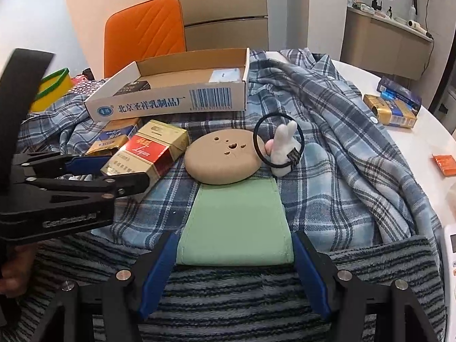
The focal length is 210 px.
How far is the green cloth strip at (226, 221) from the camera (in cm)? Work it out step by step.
Physical span ≈ 6.8 cm
Opposite edges: (185, 223), (286, 220)
Span in the image = √((286 − 185)² + (223 − 220)²) = 101 px
Depth = focal length × physical span / span in the image = 210 × 6.8 / 101 = 14.1 cm
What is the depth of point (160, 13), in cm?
47.1
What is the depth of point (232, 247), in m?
0.11
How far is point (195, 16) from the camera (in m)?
0.78
